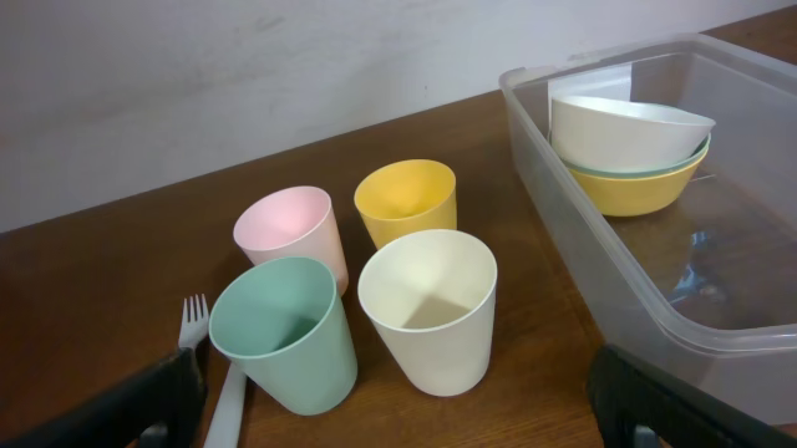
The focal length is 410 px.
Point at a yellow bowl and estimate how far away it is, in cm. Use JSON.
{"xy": [627, 197], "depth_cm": 32.7}
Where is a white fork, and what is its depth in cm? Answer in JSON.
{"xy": [194, 305], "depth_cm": 37.5}
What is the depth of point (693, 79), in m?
0.370
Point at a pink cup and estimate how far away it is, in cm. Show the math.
Position in the image: (287, 228)
Edge pixels: (245, 211), (340, 245)
Size in the image = sqrt((340 - 245)**2 + (245 - 211)**2) = 101 px
Real size ~ 8.0 cm
Depth = focal length * real size / size in the image = 410 * 8.0 / 101 = 32.5 cm
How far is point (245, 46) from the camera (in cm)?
51.8
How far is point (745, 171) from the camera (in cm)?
33.4
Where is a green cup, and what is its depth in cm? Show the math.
Position in the image: (280, 334)
Edge pixels: (238, 278), (354, 380)
Size in the image = sqrt((354 - 238)**2 + (380 - 278)**2) = 154 px
Real size ~ 10.0 cm
Depth = focal length * real size / size in the image = 410 * 10.0 / 154 = 26.6 cm
